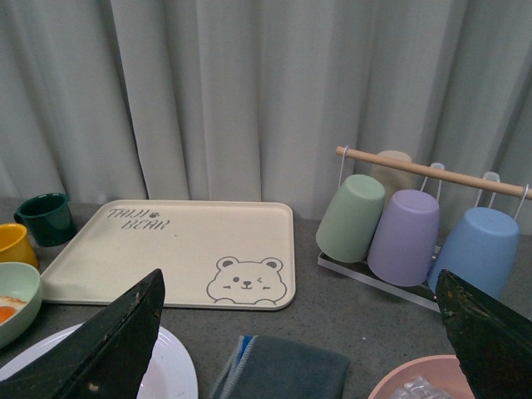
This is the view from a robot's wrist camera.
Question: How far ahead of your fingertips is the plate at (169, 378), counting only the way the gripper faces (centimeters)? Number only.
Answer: 12.9

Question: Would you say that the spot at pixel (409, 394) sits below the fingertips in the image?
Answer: yes

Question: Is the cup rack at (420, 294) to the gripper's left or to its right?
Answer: right

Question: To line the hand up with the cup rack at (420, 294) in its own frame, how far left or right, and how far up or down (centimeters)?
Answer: right 20.3, down 26.6

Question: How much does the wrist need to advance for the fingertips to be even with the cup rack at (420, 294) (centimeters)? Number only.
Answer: 25.5

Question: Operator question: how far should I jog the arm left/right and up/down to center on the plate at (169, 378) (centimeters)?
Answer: left 11.0, down 26.1

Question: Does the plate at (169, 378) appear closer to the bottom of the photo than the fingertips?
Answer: yes

